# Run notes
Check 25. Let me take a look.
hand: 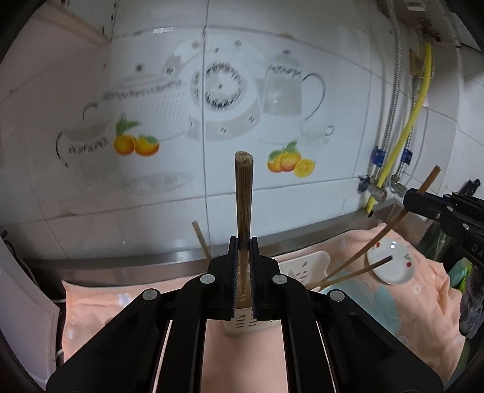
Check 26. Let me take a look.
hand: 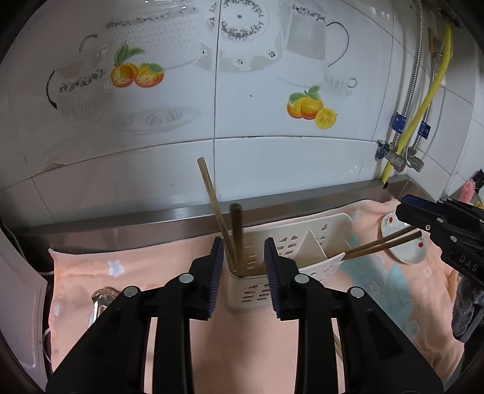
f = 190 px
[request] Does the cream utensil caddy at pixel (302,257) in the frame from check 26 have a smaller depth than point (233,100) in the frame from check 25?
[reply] nope
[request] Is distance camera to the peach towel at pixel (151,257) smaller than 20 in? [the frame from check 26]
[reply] yep
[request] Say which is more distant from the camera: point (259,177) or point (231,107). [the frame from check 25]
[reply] point (259,177)
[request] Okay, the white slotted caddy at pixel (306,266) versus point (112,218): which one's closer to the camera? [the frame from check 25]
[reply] point (112,218)
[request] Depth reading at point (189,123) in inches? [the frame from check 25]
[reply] roughly 8.8 in
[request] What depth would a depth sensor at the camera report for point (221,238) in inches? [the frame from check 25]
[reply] roughly 13.5 in
